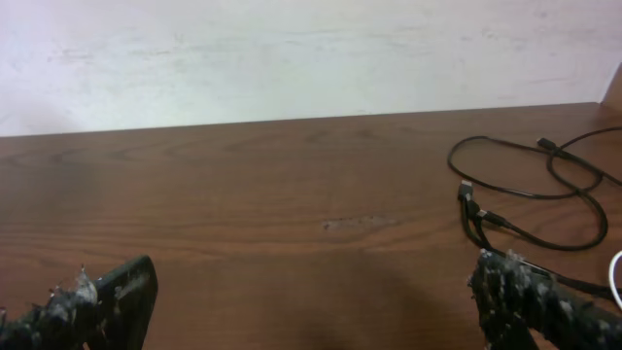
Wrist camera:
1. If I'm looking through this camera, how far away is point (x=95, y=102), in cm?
59.0 centimetres.
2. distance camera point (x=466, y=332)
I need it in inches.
9.5 inches.
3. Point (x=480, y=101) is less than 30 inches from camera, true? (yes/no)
Yes.
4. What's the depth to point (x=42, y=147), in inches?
22.9 inches.
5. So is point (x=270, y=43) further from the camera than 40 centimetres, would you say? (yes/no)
Yes.
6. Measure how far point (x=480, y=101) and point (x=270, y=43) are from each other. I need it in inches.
15.8 inches.
